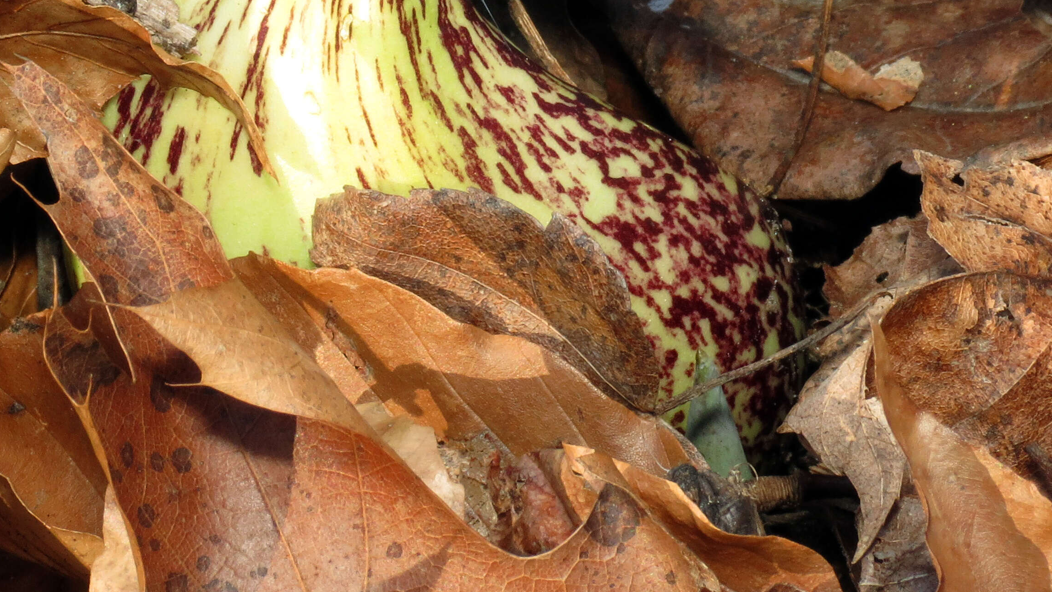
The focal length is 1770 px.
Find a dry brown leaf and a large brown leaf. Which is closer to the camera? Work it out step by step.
Dry brown leaf: pixel (473, 375), depth ≈ 22.5 cm
Large brown leaf: pixel (54, 49), depth ≈ 24.9 cm
Compare the depths: 22.5 < 24.9
Closer to the camera: dry brown leaf
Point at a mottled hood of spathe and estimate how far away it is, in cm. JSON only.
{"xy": [419, 57], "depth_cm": 25.3}
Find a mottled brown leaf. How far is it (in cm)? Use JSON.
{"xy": [494, 266], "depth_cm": 23.8}
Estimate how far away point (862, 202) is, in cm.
30.4
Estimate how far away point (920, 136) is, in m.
0.295
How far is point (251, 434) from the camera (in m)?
0.219
